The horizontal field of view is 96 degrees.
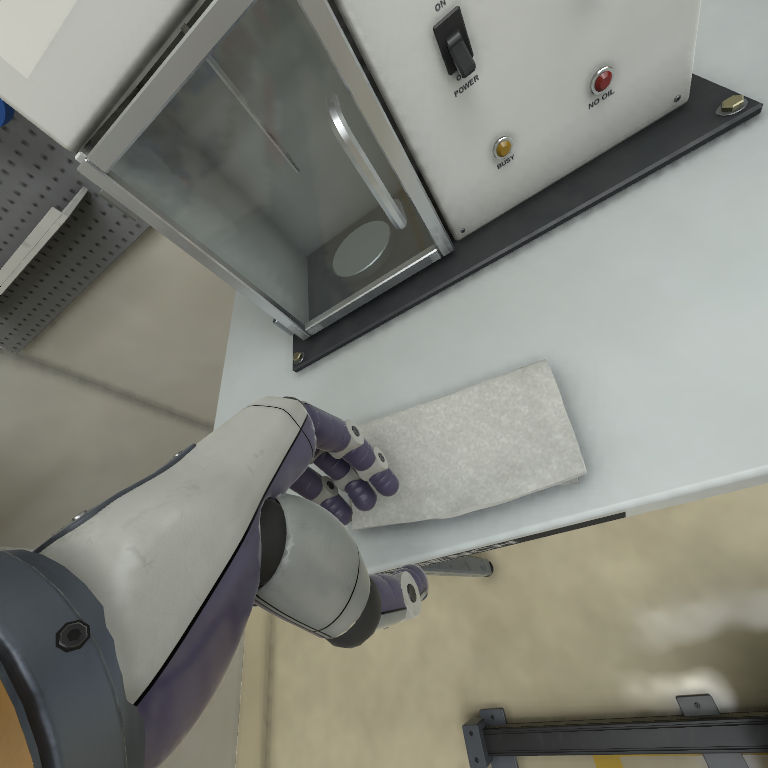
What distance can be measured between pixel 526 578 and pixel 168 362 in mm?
1197

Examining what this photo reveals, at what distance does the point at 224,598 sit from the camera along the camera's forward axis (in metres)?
0.068

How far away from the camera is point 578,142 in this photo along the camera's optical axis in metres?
0.265

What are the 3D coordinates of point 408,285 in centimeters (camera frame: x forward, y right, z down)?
(33.3, 2.4, -9.6)

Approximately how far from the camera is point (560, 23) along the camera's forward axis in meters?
0.208

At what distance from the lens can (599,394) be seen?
208mm

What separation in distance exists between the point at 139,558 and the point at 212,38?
25.5 cm

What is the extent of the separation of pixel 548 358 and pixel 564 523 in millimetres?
106

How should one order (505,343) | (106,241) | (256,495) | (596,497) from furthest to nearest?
(106,241) → (505,343) → (596,497) → (256,495)

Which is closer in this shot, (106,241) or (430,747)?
(106,241)

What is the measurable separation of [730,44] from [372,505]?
1.448ft

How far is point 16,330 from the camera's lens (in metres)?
0.854

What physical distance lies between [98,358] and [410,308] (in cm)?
108.9

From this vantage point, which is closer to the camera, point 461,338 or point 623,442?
point 623,442

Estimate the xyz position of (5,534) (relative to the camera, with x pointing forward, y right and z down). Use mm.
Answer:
(786, -871, 346)

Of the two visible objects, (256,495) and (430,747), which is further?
(430,747)

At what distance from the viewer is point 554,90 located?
0.235m

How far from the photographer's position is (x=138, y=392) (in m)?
1.144

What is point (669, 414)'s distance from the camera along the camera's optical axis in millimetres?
185

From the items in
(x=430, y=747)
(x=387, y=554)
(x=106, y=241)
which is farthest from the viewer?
(x=430, y=747)

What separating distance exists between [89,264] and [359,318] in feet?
2.481

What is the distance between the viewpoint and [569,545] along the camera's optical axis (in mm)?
879

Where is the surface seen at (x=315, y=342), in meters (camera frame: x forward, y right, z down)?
(0.374, -0.075, -0.045)
